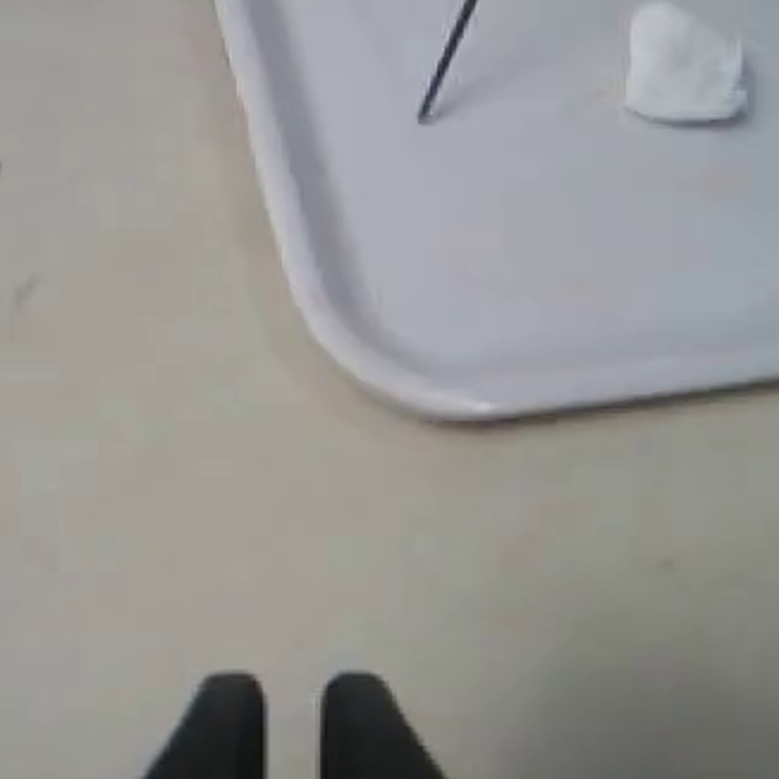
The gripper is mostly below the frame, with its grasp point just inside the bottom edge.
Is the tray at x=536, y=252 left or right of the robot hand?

Right!

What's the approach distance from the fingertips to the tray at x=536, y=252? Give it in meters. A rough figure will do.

About 0.13 meters along the axis.

